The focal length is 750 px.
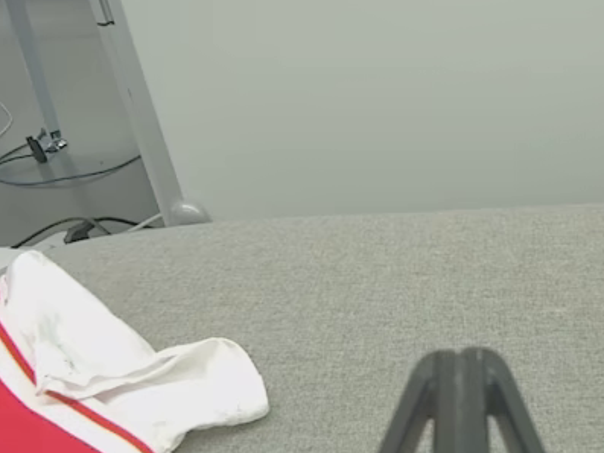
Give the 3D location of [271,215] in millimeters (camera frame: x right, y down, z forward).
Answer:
(-29, -11, 781)

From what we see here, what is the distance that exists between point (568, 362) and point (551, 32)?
389 mm

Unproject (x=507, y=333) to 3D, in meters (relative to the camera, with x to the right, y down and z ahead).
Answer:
(0.095, 0.049, 0.332)

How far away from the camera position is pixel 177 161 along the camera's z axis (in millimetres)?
778

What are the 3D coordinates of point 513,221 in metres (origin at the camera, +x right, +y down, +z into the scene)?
(0.128, -0.004, 0.443)

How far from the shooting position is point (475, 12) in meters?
0.624

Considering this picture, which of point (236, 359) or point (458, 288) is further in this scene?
point (458, 288)

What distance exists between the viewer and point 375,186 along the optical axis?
734mm

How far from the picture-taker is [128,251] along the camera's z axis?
1.630 ft

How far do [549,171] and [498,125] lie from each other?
66mm

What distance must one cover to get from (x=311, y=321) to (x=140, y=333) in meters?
0.090

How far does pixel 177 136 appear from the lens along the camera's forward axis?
76.3 cm

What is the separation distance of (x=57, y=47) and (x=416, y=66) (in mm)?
1937

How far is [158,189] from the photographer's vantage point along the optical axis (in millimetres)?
793

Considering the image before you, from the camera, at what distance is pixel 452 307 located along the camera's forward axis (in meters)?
0.359

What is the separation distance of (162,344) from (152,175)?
42.4cm

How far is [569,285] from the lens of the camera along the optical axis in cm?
35.7

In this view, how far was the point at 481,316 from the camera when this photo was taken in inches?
13.67

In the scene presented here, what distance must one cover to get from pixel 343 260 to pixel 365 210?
1.083 ft
